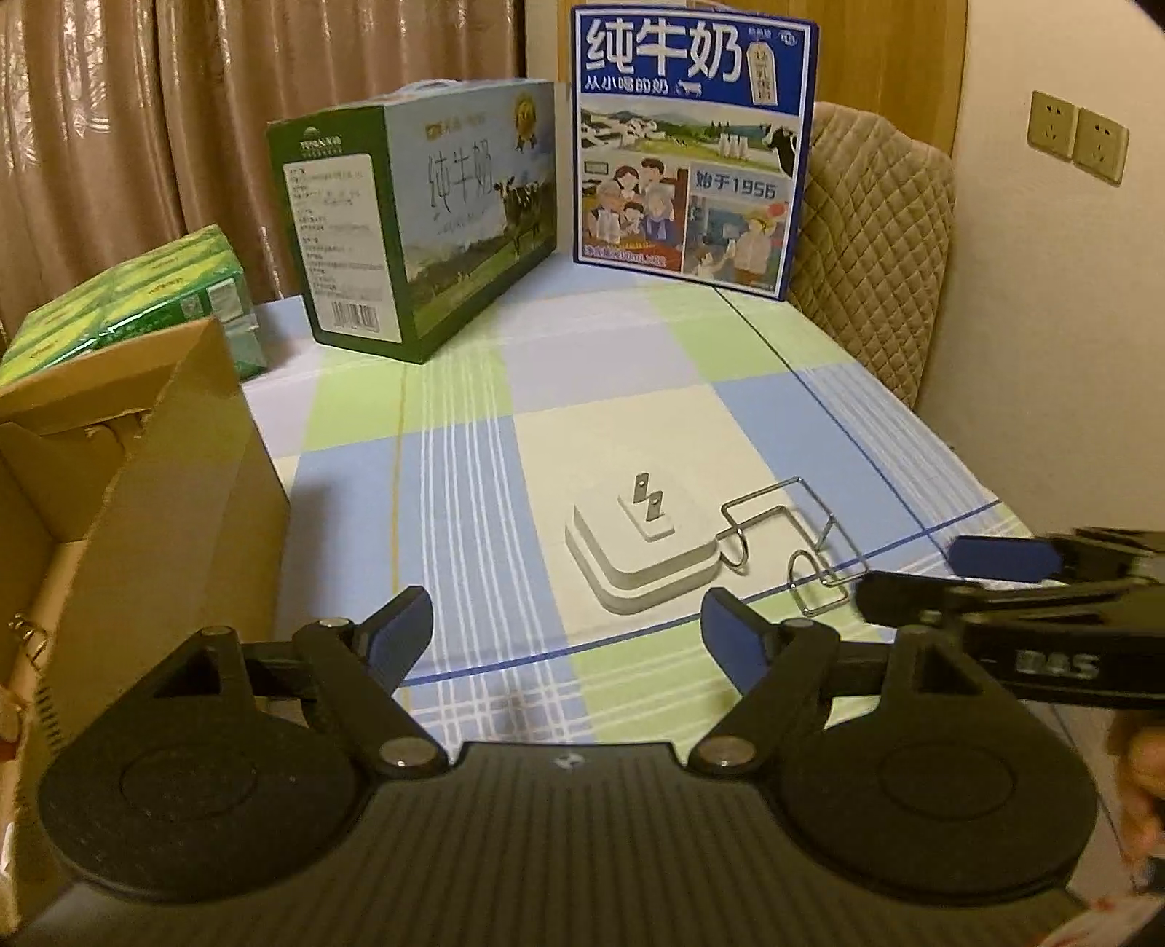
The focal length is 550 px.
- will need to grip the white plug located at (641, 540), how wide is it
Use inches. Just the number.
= 2.5
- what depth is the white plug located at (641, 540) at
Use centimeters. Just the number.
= 24.4
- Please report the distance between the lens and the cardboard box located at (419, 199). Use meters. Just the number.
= 0.344
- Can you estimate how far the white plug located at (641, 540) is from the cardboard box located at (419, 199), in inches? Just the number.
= 11.1
